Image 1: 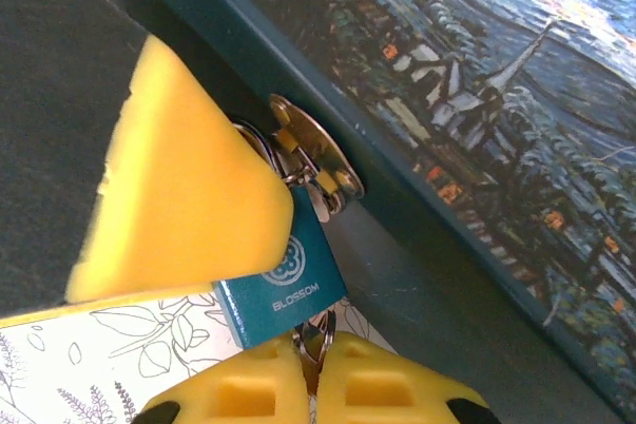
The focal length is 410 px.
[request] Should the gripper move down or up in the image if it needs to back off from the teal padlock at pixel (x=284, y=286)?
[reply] down
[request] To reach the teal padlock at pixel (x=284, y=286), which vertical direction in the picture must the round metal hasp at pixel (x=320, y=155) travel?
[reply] down
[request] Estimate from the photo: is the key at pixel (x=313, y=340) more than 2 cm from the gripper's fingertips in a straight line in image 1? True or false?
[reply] false
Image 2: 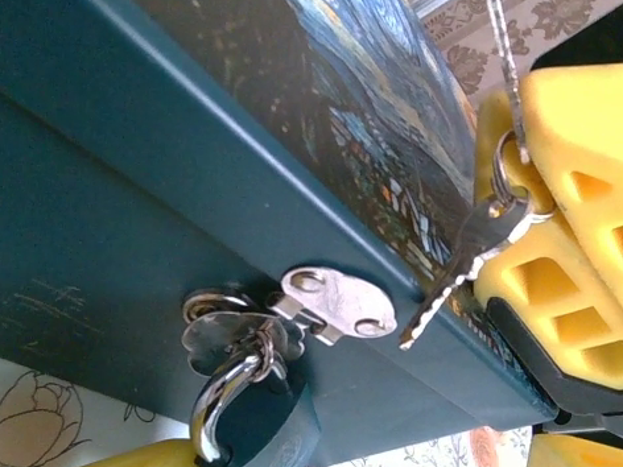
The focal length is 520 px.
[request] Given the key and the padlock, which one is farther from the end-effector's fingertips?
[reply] the key
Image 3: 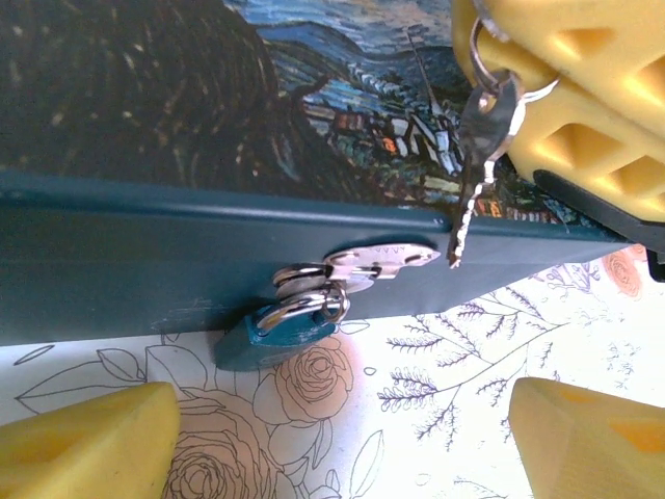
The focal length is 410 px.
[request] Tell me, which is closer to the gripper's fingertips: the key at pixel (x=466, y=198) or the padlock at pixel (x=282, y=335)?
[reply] the padlock
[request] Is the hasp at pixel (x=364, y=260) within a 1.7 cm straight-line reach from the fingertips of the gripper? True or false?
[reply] false
